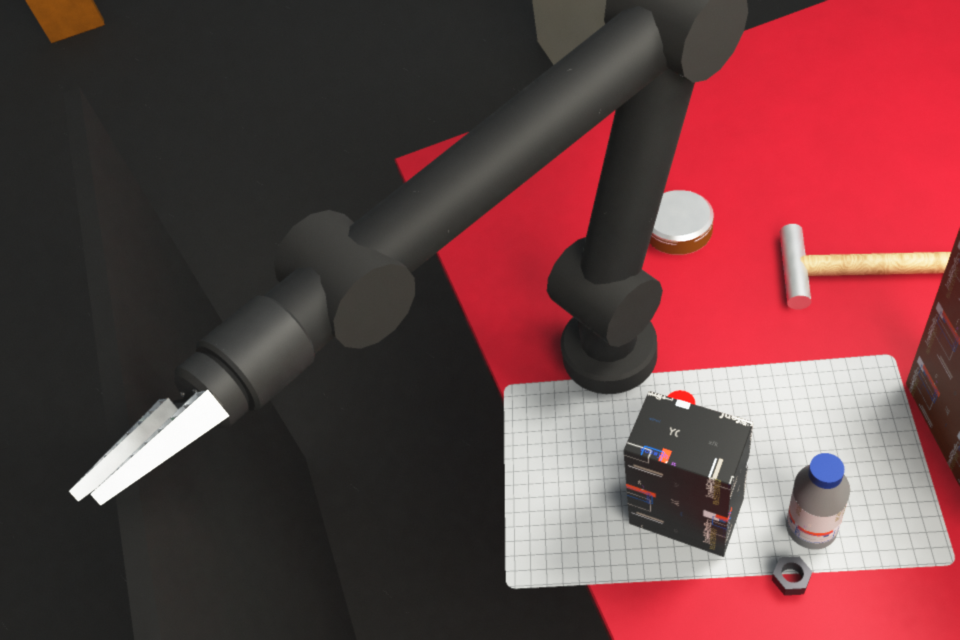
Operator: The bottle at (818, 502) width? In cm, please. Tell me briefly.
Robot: Edge to edge, the bottle at (818, 502) spans 4.9 cm.
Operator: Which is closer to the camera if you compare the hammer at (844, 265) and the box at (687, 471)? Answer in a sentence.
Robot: The nearer to the camera, of the hammer at (844, 265) and the box at (687, 471), is the box.
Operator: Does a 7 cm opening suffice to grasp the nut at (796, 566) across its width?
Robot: Yes.
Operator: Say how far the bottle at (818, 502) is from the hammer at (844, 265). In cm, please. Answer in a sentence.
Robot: The direct distance between the bottle at (818, 502) and the hammer at (844, 265) works out to 35.5 cm.
